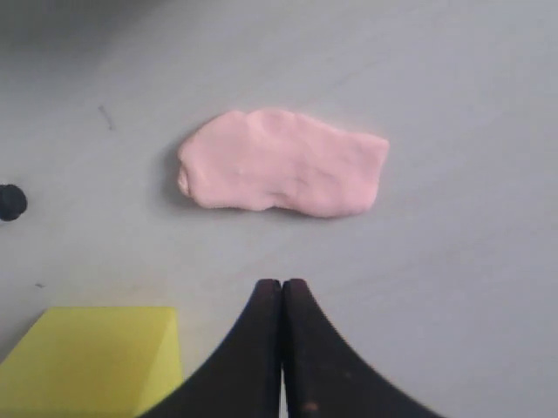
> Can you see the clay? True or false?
True
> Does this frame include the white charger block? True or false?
False
